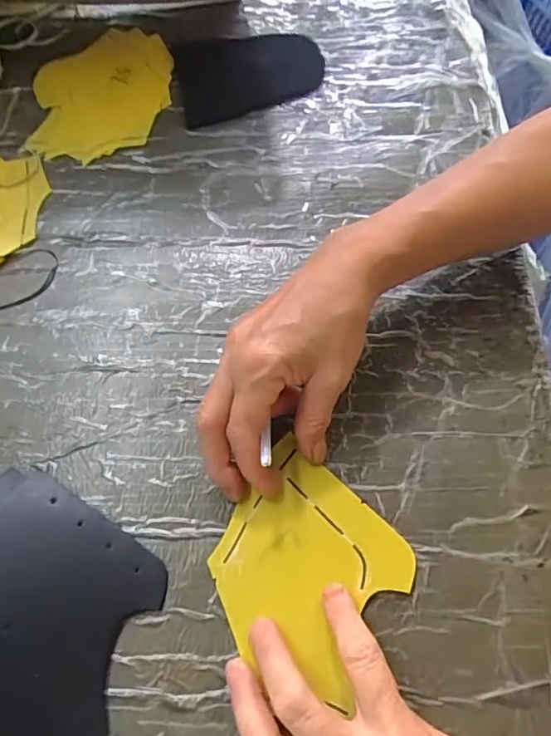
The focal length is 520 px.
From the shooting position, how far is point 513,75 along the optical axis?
757mm

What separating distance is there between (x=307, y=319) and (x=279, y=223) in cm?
13.8

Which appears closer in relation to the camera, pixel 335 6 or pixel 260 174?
pixel 260 174

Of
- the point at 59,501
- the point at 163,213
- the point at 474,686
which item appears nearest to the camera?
the point at 474,686

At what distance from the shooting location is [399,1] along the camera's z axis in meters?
0.473

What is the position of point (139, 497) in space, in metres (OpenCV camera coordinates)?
(-0.080, 0.076, 0.305)

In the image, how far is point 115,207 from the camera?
387mm

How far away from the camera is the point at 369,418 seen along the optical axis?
1.047 feet

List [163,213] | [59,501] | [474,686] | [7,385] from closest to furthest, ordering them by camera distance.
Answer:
[474,686] → [59,501] → [7,385] → [163,213]

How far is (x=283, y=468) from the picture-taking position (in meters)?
0.307

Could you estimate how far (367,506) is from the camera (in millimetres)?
295

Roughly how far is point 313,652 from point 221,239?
0.271m

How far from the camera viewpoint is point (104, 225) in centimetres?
38.1

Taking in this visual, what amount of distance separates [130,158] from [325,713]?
1.279 ft

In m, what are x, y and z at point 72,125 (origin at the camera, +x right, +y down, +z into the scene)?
(-0.167, -0.199, 0.423)

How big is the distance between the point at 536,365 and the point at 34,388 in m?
0.322

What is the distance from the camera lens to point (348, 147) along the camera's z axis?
0.406 meters

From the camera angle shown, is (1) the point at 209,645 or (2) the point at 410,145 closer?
(1) the point at 209,645

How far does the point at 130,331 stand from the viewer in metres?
0.348

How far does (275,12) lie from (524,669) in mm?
534

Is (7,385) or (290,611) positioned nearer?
(290,611)

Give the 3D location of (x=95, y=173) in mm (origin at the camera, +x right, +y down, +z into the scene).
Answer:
(-141, -152, 403)

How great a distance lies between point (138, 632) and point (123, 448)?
4.03 inches
